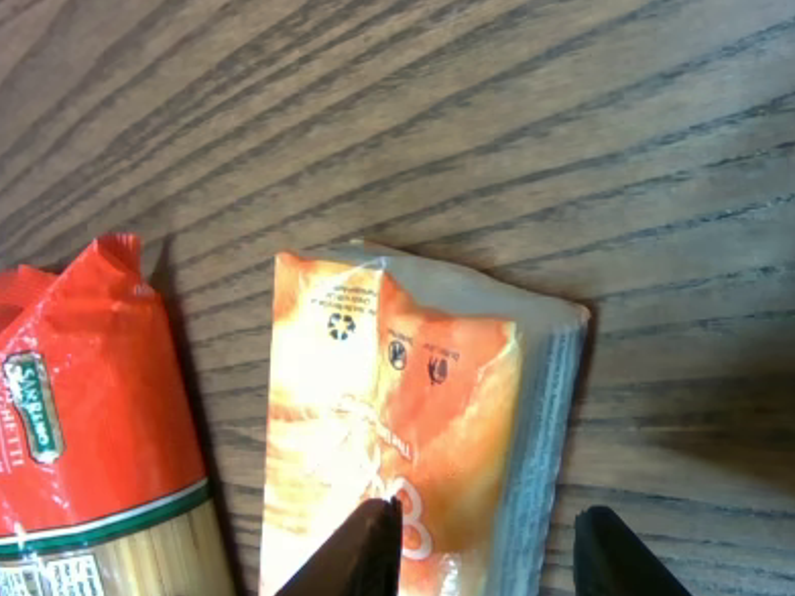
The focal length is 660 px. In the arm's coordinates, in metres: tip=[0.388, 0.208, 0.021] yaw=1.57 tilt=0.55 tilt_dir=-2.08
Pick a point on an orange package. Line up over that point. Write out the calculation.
Orange package: pixel (419, 381)
Spot straight below the gripper: (514, 510)
Offset right in the image ≈ -0.014 m
Offset up in the image ≈ 0.020 m
Image right, in the arm's axes = (cos(yaw), sin(yaw)) = (cos(1.57), sin(1.57)) = (0.001, 1.000)
Image up, in the arm's axes = (-sin(yaw), cos(yaw)) = (-1.000, 0.001)
Move = offset right × image right + offset up × image up = -0.014 × (0.001, 1.000) + 0.020 × (-1.000, 0.001) = (-0.020, -0.014) m
New position = tip + move = (0.388, 0.208) + (-0.020, -0.014) = (0.368, 0.194) m
Distance to move = √((-0.020)² + (-0.014)²) = 0.024 m
Lined up before the move (within 0.02 m)? 0.024 ≥ 0.02, so no
